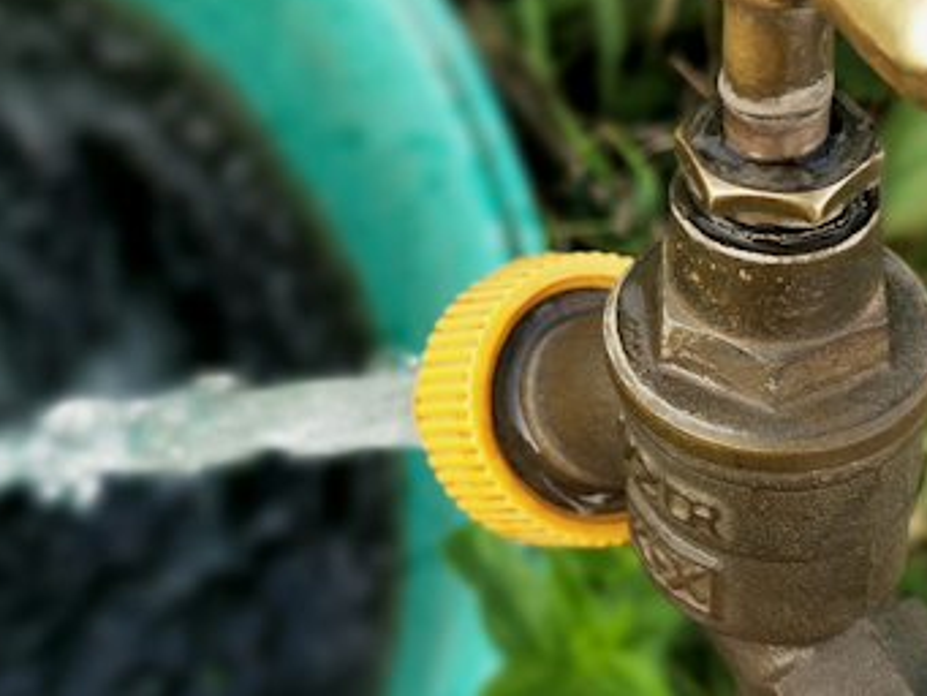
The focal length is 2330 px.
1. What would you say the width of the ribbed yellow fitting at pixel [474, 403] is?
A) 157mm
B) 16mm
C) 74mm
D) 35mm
D) 35mm
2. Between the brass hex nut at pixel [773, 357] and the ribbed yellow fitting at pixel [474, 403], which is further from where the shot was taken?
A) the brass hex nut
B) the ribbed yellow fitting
B) the ribbed yellow fitting
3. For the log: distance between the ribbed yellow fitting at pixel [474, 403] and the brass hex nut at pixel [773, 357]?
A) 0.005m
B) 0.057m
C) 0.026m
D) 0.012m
B) 0.057m
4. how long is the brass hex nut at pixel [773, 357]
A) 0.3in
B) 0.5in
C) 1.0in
C) 1.0in
